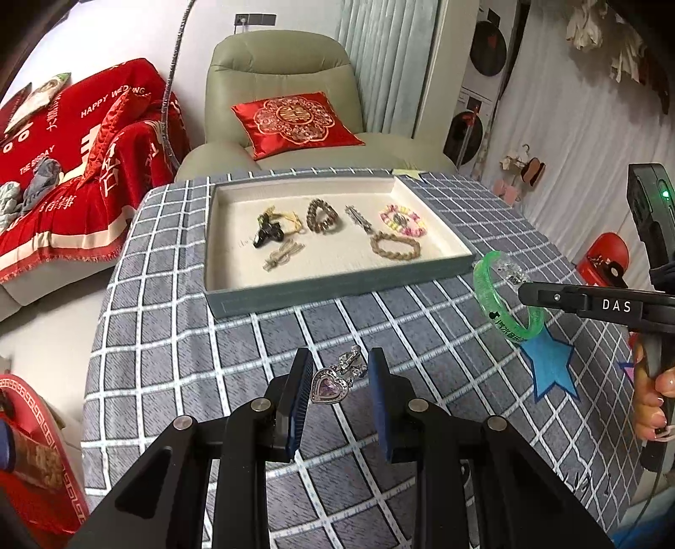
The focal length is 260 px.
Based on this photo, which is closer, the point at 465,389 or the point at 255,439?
the point at 255,439

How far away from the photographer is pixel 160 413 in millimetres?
145

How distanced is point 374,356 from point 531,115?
256.1 centimetres

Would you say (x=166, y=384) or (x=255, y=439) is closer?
(x=255, y=439)

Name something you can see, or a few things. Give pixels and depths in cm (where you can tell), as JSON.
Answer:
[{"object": "shallow jewelry tray", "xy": [338, 292], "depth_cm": 23.6}, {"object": "braided bracelet", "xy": [395, 245]}, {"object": "silver heart pendant", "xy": [331, 382], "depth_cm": 12.9}, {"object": "bead bracelet", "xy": [403, 220]}, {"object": "dark clip", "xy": [267, 237], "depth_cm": 28.1}, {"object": "checked tablecloth", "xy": [177, 359], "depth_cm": 17.9}]

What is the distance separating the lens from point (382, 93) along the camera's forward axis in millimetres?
1045

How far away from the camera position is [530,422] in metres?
0.170

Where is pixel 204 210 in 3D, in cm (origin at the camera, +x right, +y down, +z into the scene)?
(-19.6, -11.3, 32.7)

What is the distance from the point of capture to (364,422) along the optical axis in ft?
0.553

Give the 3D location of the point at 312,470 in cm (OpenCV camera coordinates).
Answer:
(-1.8, 11.9, 14.1)

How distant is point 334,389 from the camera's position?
0.417 feet

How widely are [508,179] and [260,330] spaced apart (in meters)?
2.522

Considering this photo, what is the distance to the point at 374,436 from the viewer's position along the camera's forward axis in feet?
0.532

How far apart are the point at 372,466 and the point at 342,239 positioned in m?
0.239

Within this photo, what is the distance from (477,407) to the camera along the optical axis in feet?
0.597

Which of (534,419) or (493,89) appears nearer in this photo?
(534,419)

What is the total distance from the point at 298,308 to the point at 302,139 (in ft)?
2.551

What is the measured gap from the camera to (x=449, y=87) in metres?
0.976
